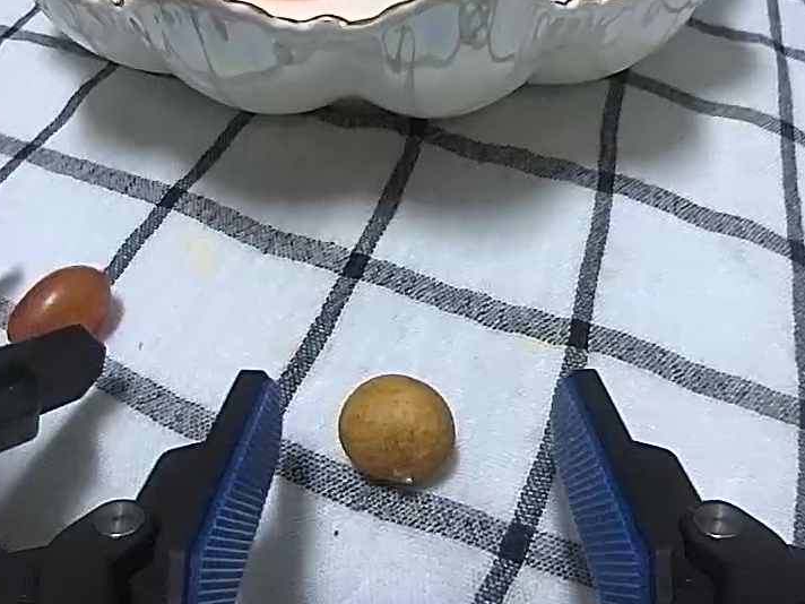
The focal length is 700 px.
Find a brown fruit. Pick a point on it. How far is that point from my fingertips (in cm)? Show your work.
Where the fingertips would meet: pixel (422, 390), depth ≈ 12.9 cm
Brown fruit: pixel (396, 429), depth ≈ 12.8 cm
Ahead = object depth - fingertip depth = 12.8 - 12.9 = -0.1 cm
Right of the fingertips ≈ -0.5 cm
Down from the fingertips ≈ 0.7 cm
Straight-line distance = sqrt(ahead^2 + right^2 + down^2) = sqrt((-0.1)^2 + (-0.5)^2 + 0.7^2) = 0.9 cm
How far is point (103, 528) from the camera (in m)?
0.073
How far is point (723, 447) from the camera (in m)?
0.140
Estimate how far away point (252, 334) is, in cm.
16.3
